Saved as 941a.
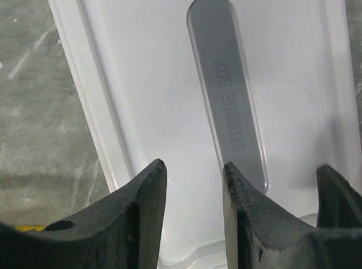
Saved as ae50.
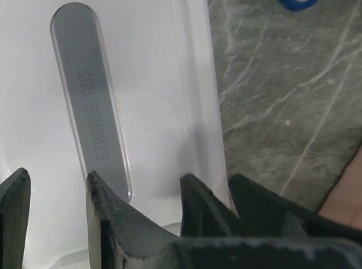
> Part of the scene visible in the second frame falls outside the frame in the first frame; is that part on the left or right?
right
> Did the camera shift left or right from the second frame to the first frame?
left
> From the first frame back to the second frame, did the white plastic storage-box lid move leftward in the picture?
yes
